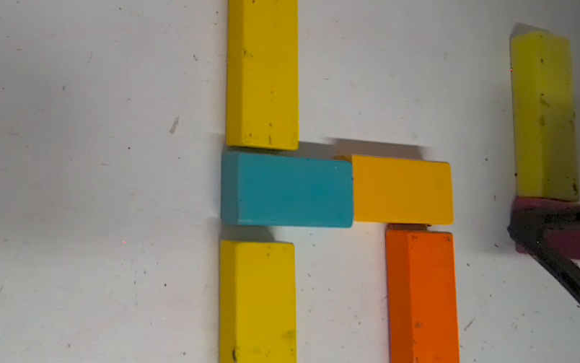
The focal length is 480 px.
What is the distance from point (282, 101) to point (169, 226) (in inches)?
2.88

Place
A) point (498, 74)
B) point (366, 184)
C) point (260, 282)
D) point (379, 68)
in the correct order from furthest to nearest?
1. point (498, 74)
2. point (379, 68)
3. point (366, 184)
4. point (260, 282)

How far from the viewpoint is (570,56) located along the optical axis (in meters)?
0.34

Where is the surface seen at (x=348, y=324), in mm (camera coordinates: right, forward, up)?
(23, 260, -63)

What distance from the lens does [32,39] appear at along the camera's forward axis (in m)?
0.17

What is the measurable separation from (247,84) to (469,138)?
0.15 meters

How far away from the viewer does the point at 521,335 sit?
0.33 meters

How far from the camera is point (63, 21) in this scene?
0.18 m

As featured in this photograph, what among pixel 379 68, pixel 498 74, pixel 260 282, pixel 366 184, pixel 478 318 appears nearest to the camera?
pixel 260 282

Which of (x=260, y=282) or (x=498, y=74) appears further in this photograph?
(x=498, y=74)

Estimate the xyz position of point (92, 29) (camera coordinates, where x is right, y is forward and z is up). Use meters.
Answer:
(-0.082, 0.190, 0.061)

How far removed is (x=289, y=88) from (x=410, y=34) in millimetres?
99

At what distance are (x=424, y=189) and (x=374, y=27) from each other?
3.25 inches

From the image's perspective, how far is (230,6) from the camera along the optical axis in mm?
225

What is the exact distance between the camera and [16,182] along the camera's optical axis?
6.69 inches

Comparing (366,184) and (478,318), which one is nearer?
(366,184)

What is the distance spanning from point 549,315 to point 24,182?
0.976ft

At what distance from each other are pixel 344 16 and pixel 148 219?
5.75 inches

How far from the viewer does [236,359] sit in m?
0.21

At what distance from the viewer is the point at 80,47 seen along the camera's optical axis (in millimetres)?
187

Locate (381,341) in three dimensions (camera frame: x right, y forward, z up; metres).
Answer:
(0.039, 0.271, -0.071)

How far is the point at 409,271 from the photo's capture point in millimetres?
266

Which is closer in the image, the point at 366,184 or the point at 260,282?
the point at 260,282
